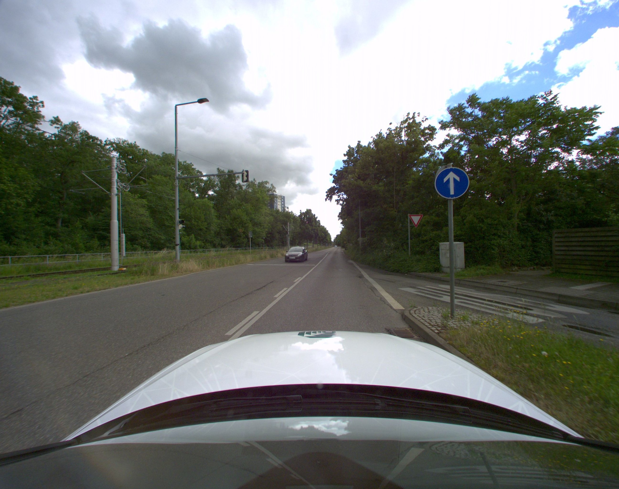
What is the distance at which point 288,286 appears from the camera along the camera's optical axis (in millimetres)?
8667

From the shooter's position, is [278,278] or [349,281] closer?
[349,281]

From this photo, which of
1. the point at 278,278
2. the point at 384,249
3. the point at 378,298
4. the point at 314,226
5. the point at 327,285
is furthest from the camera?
the point at 314,226

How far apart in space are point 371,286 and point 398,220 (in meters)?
10.1

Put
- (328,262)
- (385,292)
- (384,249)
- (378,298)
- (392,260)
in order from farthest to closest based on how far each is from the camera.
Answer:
1. (328,262)
2. (384,249)
3. (392,260)
4. (385,292)
5. (378,298)

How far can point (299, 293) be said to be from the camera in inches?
297

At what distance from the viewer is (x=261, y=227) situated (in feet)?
205

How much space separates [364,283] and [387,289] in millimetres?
1575

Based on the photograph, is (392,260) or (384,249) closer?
(392,260)

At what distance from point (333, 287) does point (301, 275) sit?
3951 millimetres

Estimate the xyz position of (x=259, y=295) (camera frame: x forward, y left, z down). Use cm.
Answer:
(721, 170, 162)

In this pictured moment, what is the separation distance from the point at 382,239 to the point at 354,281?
9338mm

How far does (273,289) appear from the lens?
8.17m

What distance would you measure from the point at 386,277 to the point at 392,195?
34.4 ft

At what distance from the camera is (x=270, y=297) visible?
6908mm

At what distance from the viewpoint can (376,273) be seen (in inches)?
520

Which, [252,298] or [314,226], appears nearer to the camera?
[252,298]

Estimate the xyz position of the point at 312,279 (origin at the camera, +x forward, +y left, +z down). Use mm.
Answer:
(10592, 83, 1651)

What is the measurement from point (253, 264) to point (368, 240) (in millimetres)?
10376

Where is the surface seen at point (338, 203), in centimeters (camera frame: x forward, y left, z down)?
(2616, -285, -446)

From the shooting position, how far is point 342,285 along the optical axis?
29.5ft

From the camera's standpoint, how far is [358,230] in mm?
24368

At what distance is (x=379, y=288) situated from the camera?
27.0ft
